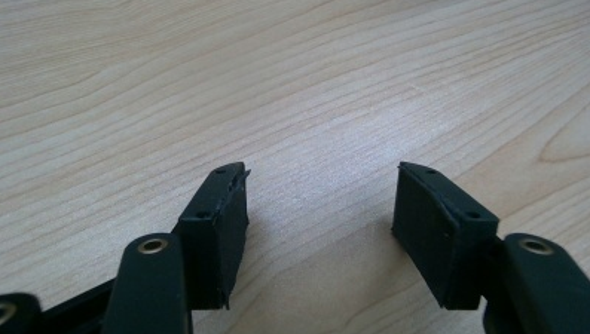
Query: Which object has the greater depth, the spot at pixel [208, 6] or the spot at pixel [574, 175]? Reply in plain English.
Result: Of the two, the spot at pixel [208, 6] and the spot at pixel [574, 175], the farther is the spot at pixel [208, 6].
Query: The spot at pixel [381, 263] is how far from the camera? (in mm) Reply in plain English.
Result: The distance from the camera to the spot at pixel [381, 263] is 103 mm.
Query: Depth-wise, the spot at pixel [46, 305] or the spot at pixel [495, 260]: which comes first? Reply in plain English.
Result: Between the spot at pixel [46, 305] and the spot at pixel [495, 260], the one closer to the camera is the spot at pixel [495, 260].
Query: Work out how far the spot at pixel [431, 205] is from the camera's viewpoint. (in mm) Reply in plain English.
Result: The range from the camera to the spot at pixel [431, 205] is 76 mm.
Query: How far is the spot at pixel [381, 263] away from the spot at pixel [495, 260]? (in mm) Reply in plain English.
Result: The vector from the spot at pixel [381, 263] to the spot at pixel [495, 260] has a length of 41 mm.
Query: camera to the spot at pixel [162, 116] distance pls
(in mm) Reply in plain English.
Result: Measured from the camera, the spot at pixel [162, 116] is 133 mm away.
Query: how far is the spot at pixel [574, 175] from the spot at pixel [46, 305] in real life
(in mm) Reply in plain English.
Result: The spot at pixel [46, 305] and the spot at pixel [574, 175] are 182 mm apart.
